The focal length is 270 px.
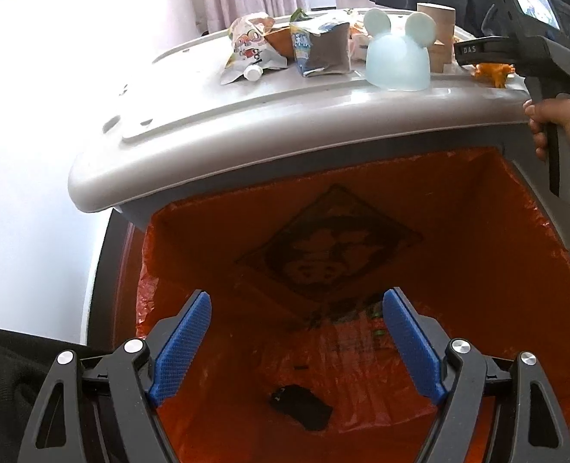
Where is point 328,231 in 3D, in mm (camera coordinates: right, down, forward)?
(45, 0, 272)

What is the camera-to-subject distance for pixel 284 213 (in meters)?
0.249

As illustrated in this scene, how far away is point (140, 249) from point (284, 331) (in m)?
0.445

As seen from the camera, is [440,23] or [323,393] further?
[323,393]

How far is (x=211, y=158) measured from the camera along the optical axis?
0.191 metres

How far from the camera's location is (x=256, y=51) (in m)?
0.251

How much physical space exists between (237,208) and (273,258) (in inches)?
3.38

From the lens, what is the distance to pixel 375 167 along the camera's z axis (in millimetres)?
218

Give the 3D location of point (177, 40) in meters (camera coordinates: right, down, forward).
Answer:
(-0.632, -1.078, 1.130)

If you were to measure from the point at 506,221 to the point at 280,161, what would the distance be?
0.236 metres

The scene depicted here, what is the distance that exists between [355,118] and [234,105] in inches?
4.39

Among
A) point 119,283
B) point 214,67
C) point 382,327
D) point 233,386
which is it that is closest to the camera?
point 233,386

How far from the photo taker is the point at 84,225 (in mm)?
487

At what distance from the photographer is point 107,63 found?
559 millimetres

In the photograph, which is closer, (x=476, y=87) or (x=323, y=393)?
(x=476, y=87)

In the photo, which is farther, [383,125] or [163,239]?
[163,239]

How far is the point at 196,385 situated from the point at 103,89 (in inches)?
31.57

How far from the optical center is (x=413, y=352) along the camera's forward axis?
0.077m

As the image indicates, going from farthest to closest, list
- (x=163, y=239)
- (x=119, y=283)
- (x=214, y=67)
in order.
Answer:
(x=119, y=283) → (x=214, y=67) → (x=163, y=239)

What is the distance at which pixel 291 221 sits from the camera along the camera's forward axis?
0.258m

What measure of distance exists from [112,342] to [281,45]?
0.648m

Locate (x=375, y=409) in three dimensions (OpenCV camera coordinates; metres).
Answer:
(0.140, 0.285, 0.334)

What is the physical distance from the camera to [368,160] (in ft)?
0.716
